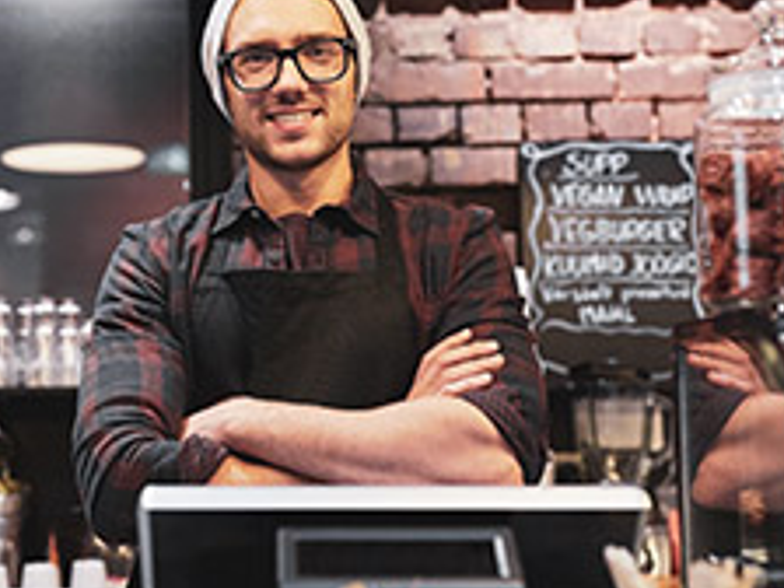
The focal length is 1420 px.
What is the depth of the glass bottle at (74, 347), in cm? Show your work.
Opposite edges: (74, 298), (69, 386)
Actual size ≈ 21.5 cm
Size in the image = √((74 − 69)² + (386 − 298)²) = 88 px
Depth = focal length × actual size / size in the image = 1420 × 21.5 / 88 = 346.9 cm
